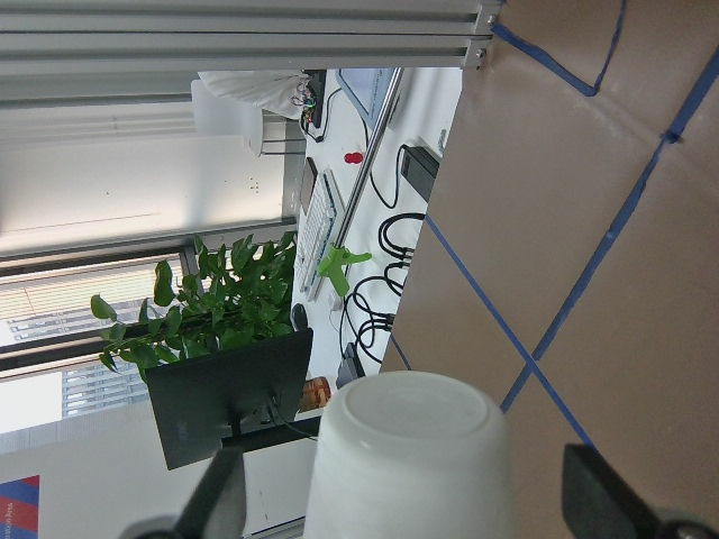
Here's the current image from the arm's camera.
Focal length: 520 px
The point at (x=549, y=171) appears at a camera distance of 18 in.
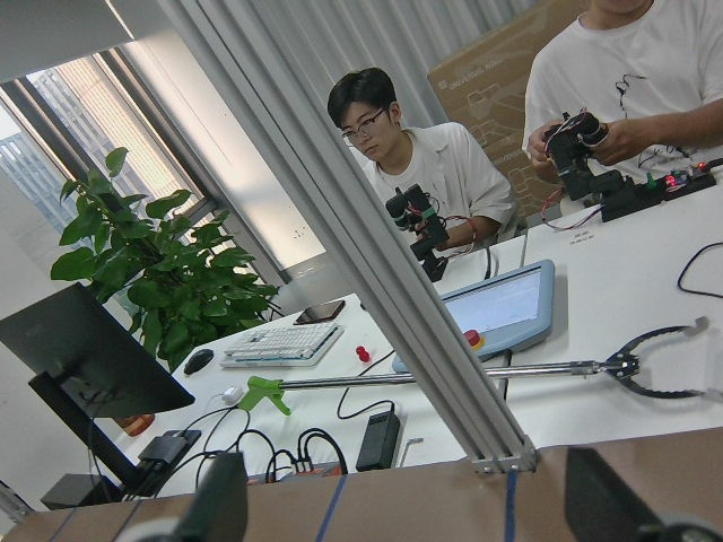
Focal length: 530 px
The point at (x=362, y=294) appears at a camera distance of 19 in.
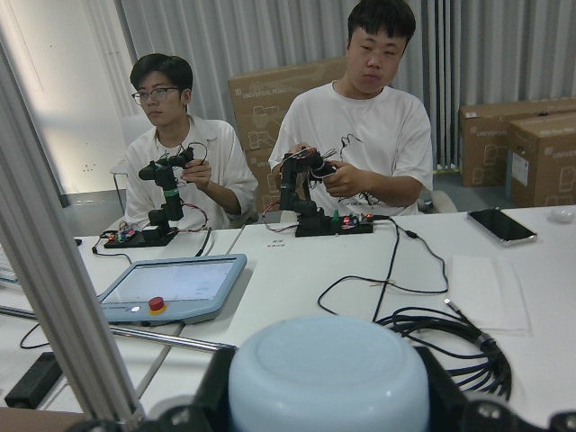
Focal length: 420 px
The point at (x=560, y=106) appears at a camera distance of 107 in.
